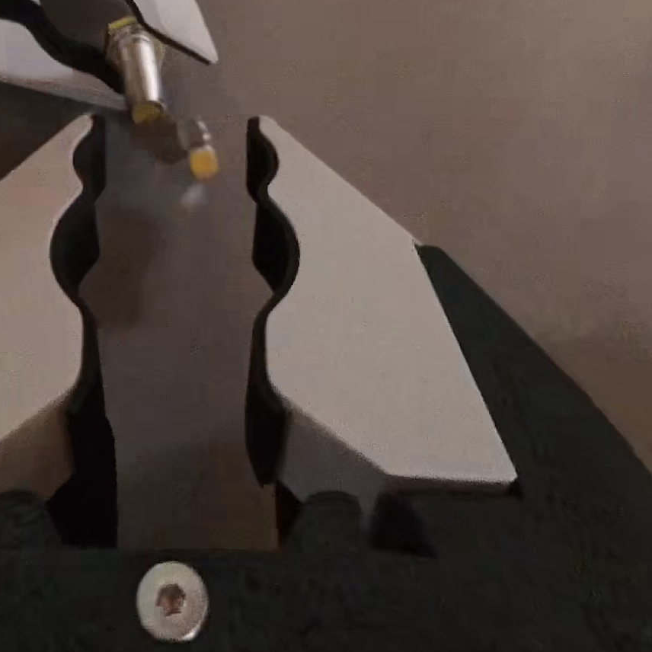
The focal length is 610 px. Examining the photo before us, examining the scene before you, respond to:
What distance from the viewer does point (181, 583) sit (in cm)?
5.8

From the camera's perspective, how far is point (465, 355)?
86 mm

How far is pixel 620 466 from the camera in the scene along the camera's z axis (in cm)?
7.8

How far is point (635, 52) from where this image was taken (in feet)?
0.753

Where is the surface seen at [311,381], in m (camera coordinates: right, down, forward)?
(-0.003, 0.006, 0.078)

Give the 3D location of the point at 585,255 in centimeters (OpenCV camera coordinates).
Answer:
(7.5, -2.5, 21.0)

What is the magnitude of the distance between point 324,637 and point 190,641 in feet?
0.035

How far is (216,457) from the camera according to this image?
16.8 cm

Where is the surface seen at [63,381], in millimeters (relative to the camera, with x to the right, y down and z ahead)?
(-31, 7, 71)

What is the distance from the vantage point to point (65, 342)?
0.247 ft

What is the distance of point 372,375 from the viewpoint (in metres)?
0.081

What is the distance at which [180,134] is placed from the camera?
165mm

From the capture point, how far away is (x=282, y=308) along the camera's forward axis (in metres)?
0.086
